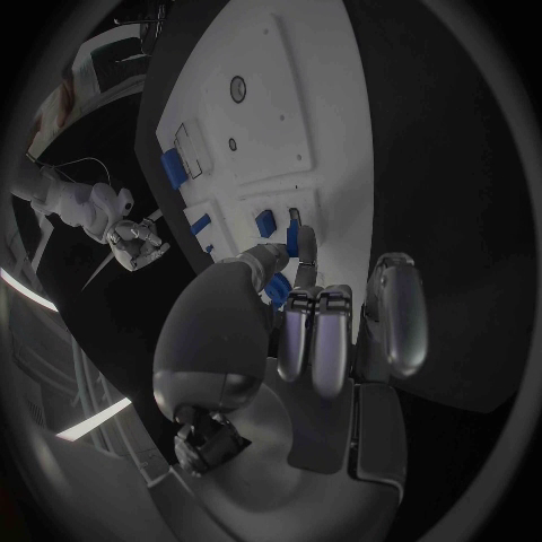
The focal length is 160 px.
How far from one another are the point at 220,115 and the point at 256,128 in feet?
0.177

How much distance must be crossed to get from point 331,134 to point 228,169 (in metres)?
0.139

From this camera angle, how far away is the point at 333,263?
16.7cm

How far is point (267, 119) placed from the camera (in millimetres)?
109

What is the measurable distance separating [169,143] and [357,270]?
1.209 ft

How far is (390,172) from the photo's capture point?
0.087 m

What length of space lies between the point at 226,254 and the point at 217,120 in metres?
0.201

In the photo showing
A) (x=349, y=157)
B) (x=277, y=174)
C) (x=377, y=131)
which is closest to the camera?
(x=377, y=131)

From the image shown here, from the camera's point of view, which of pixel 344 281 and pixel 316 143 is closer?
pixel 316 143

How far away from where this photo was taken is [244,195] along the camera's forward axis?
0.194 meters

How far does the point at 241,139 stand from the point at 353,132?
4.31 inches

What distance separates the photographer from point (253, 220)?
19.9cm

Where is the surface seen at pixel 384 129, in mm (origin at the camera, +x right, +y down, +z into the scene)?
(79, -82, 73)

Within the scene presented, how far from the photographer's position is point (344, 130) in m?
0.088

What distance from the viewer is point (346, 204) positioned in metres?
0.122

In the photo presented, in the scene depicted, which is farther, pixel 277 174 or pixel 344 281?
pixel 344 281

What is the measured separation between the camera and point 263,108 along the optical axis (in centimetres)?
10.4

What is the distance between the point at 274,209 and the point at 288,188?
0.026 meters

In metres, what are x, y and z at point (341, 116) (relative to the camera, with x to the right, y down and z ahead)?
(0.050, -0.092, 0.084)

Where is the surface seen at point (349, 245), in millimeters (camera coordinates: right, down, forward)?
(76, -22, 142)

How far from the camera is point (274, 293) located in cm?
25.1

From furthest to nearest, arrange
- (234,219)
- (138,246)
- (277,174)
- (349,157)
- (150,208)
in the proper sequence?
(150,208) → (138,246) → (234,219) → (277,174) → (349,157)

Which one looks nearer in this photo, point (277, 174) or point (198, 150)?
point (277, 174)
